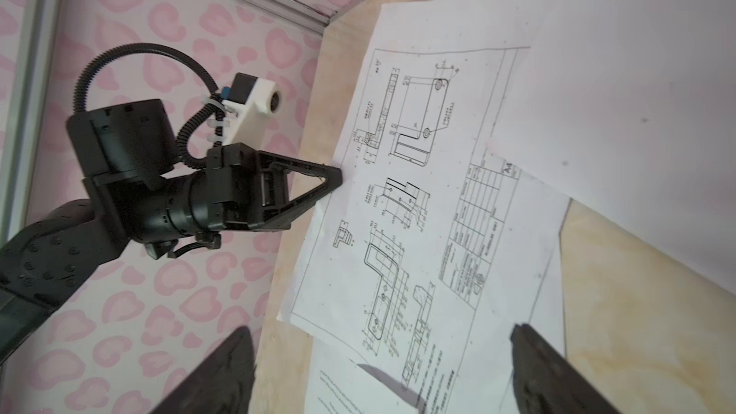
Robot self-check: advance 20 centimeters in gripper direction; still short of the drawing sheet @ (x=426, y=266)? No
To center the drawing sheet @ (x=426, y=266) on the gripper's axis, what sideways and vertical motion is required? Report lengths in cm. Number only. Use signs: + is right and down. 3.6, 7.1
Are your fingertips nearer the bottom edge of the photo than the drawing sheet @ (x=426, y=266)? Yes
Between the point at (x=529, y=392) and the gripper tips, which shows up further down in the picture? The point at (x=529, y=392)
